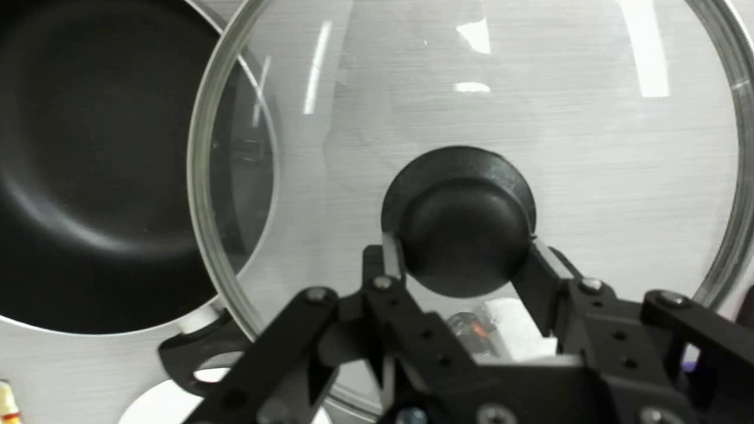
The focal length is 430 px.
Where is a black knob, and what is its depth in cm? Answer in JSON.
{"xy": [459, 212], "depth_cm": 14.6}
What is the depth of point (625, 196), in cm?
43.6
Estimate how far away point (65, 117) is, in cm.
35.1
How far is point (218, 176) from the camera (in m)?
0.212
